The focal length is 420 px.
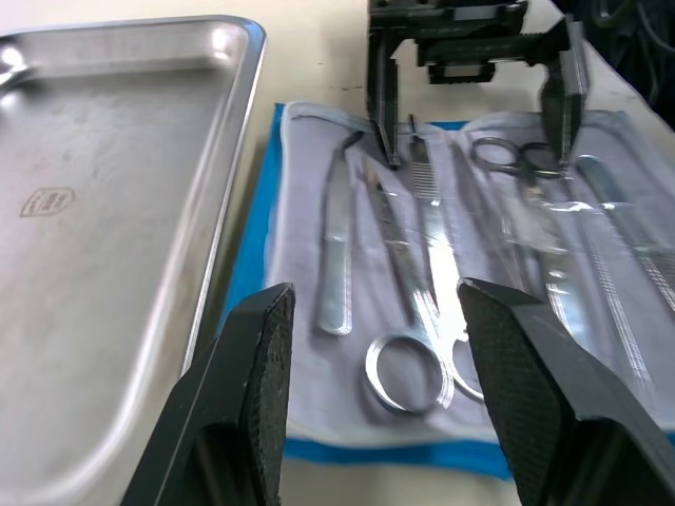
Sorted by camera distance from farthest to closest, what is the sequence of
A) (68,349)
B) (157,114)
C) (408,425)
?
(157,114)
(68,349)
(408,425)

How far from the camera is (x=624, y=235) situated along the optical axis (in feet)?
0.518

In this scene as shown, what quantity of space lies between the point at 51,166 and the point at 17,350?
11.6 centimetres

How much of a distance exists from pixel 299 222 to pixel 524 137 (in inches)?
4.78

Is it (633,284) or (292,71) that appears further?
(292,71)

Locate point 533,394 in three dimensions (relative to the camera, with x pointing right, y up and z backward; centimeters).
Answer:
(3.1, -2.3, -6.6)

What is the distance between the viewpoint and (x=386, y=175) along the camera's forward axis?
0.599 feet

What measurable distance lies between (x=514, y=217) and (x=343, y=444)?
4.24 inches

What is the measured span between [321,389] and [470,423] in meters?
0.042

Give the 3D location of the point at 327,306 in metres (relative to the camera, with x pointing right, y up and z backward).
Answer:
(-0.004, -0.017, -0.135)

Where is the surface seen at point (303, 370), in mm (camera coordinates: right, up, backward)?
(-10, -35, -124)

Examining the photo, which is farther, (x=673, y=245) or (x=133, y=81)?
(x=133, y=81)

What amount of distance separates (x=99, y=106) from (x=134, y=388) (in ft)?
0.655

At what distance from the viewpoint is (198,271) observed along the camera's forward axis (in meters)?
0.138

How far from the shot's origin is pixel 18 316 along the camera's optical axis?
0.154 metres

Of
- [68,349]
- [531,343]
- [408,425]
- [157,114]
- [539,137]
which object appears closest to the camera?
[531,343]

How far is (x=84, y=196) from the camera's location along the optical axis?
19.7 cm

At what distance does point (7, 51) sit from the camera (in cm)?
27.4

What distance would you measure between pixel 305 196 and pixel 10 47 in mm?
258

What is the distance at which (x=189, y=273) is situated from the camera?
0.457 feet

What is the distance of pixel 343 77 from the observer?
248 millimetres

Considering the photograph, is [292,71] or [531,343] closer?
[531,343]

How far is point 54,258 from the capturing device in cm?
17.3
